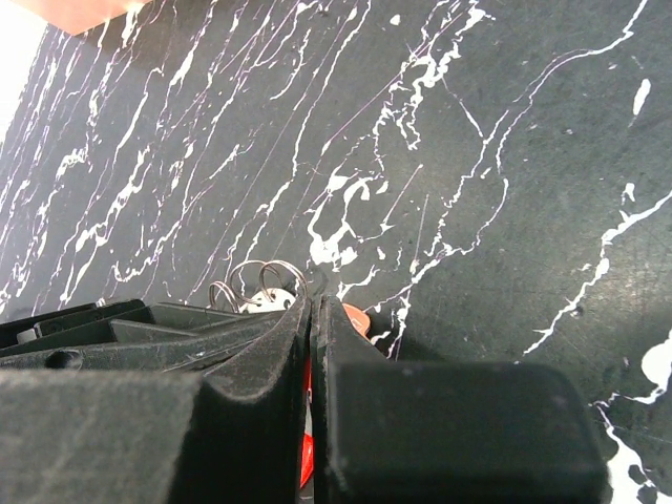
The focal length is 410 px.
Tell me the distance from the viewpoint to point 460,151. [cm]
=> 15 cm.
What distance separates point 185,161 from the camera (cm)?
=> 26 cm.
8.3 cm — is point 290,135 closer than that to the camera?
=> No.
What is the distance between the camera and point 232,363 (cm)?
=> 9 cm.
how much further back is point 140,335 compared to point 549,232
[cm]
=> 4 cm.
